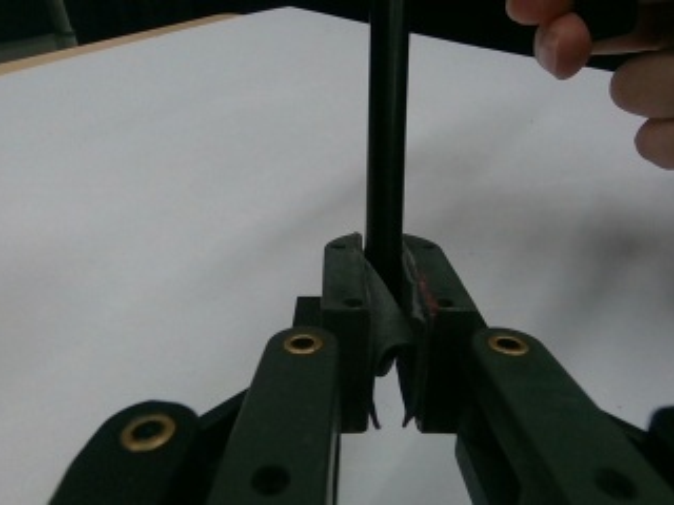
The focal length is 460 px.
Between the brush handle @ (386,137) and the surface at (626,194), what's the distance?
224 mm
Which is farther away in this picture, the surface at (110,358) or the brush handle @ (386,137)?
The surface at (110,358)
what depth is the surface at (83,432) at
128 mm
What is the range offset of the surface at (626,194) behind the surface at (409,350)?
176 mm
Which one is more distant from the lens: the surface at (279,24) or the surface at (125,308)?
The surface at (279,24)
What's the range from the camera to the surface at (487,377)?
58 mm
